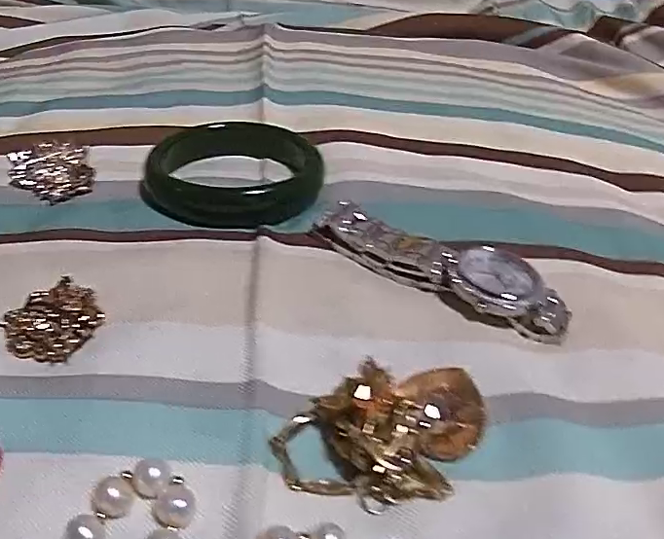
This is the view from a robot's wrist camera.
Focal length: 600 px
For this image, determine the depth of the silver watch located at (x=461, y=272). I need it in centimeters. 18.6 centimeters
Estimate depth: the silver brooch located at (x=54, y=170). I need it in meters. 0.240 meters
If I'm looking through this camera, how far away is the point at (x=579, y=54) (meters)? 0.418 meters
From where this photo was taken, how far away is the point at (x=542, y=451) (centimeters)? 14.1 centimeters
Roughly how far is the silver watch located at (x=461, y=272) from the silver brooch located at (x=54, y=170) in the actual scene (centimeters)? 17.3 centimeters
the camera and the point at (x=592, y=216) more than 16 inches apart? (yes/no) no
